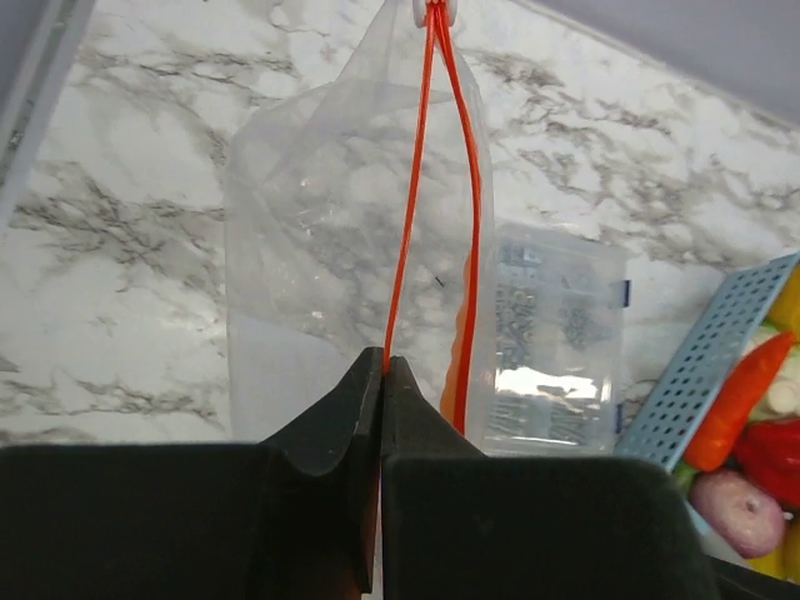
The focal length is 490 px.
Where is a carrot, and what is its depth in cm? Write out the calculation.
Location: (709, 449)
Opposite edges: (697, 468), (776, 335)
Span in the image = sqrt((776 - 697)**2 + (468 - 335)**2) = 155 px
Physical span ~ 13.3 cm
Depth = focal length * physical span / span in the image = 490 * 13.3 / 155 = 42.0 cm
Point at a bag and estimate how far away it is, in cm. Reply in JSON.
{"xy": [320, 163], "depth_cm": 44.2}
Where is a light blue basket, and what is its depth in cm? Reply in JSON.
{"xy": [659, 434], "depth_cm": 44.5}
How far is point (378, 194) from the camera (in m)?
0.452
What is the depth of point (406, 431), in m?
0.085
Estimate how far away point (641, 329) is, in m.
0.511
